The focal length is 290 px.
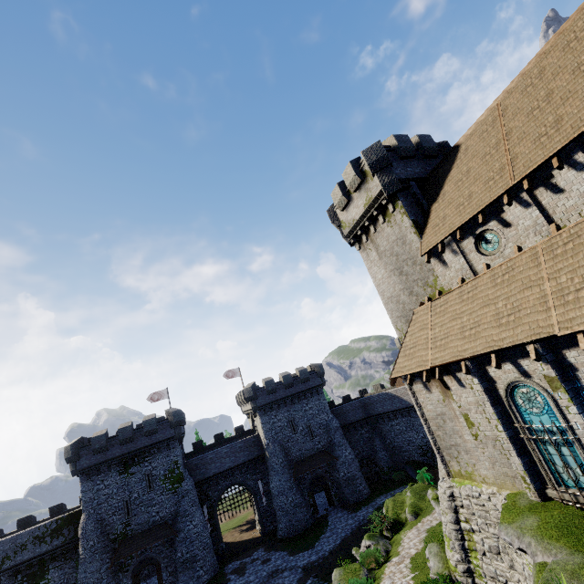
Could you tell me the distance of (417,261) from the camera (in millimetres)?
18609

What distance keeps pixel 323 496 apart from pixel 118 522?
83.6 ft

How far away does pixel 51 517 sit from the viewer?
111 ft

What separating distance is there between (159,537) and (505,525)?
33450 millimetres

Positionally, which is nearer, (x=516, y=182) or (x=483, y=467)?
(x=516, y=182)

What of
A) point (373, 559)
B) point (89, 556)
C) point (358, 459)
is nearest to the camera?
point (373, 559)

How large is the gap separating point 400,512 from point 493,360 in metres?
21.5

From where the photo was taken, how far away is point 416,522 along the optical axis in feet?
75.4

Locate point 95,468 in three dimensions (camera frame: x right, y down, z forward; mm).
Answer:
(-21234, 19067, 31531)

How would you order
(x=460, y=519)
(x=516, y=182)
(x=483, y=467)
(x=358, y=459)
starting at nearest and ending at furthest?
(x=516, y=182) → (x=483, y=467) → (x=460, y=519) → (x=358, y=459)

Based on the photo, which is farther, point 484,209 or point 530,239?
point 484,209

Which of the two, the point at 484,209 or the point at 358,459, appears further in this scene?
the point at 358,459

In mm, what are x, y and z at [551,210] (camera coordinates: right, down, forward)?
(10495, -3302, 11805)

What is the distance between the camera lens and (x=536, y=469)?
11.4 m

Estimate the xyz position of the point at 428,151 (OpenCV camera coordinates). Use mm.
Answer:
(9643, -9966, 20641)

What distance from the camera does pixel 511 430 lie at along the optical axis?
468 inches

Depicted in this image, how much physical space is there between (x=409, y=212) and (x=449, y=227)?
11.5 feet

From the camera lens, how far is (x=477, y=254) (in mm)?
14891

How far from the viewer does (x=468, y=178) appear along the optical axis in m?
15.6

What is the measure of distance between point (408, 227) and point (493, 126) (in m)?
6.45

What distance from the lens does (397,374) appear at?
17.1m

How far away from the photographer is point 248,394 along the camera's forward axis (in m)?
38.3

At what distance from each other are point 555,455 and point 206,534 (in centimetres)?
3492
